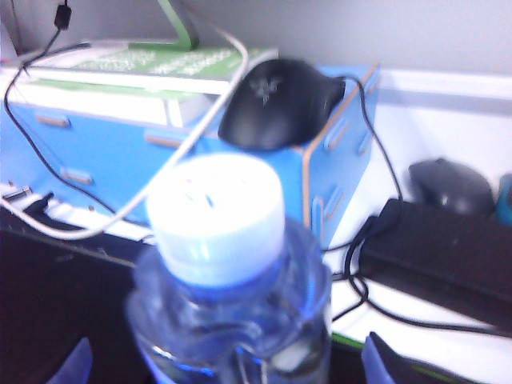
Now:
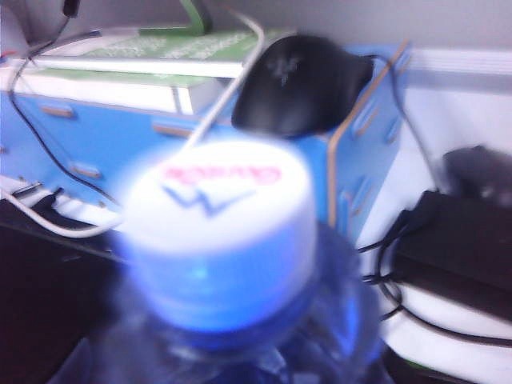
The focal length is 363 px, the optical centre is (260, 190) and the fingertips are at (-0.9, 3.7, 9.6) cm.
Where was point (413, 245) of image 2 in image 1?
[376, 245]
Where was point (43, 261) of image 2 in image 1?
[38, 261]
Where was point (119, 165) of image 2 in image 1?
[109, 171]
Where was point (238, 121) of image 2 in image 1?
[224, 135]
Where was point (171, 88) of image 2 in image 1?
[163, 102]
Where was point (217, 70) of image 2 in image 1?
[204, 86]
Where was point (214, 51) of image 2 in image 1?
[200, 67]
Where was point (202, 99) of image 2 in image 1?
[191, 113]
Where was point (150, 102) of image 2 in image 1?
[142, 114]
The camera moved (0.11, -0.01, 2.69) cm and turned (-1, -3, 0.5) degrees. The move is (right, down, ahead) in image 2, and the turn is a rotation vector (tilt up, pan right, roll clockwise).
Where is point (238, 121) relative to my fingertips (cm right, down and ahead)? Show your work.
Match in image 1: (224, 135)
Lens distortion: small
Without the rotation = (224, 135) rotated by (1, 3, -0.5) degrees = (243, 129)
Parallax in y = 129 - 121 = 8 px, too small to triangulate
Depth by eye ≈ 21.5 cm
Right of the camera = (x - centre x) · depth / focal length = (238 - 260) · 21.5 / 363 = -1.3 cm
Down from the camera = (y - centre y) · depth / focal length = (121 - 190) · 21.5 / 363 = -4.1 cm
From the fingertips = (right, down, depth) - fingertips = (-1.3, -4.1, 21.5) - (-0.9, 3.7, 9.6) = (-0.4, -7.8, 11.9) cm
Between the fingers? no
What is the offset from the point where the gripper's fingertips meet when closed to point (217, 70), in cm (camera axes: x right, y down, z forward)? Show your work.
Match in image 1: (204, 86)
Lens distortion: small, but the shift is too small to rely on once the turn is undone
Depth by eye ≈ 26.5 cm
Right of the camera = (x - centre x) · depth / focal length = (217 - 260) · 26.5 / 363 = -3.1 cm
Down from the camera = (y - centre y) · depth / focal length = (70 - 190) · 26.5 / 363 = -8.8 cm
From the fingertips = (right, down, depth) - fingertips = (-3.1, -8.8, 26.5) - (-0.9, 3.7, 9.6) = (-2.2, -12.5, 16.9) cm
Between the fingers? no
